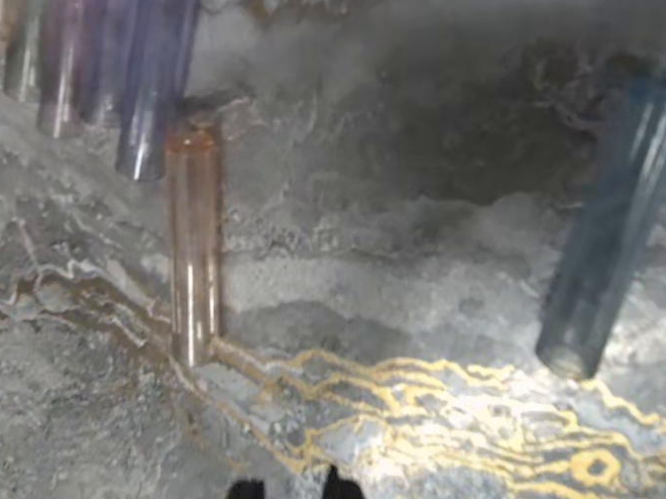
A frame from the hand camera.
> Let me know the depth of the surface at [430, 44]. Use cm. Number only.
11
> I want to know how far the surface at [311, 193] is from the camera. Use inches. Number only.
5
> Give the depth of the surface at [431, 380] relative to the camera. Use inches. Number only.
5
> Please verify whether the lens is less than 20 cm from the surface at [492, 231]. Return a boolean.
True
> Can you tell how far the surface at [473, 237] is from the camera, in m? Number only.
0.12
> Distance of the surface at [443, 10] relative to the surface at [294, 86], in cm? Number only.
3
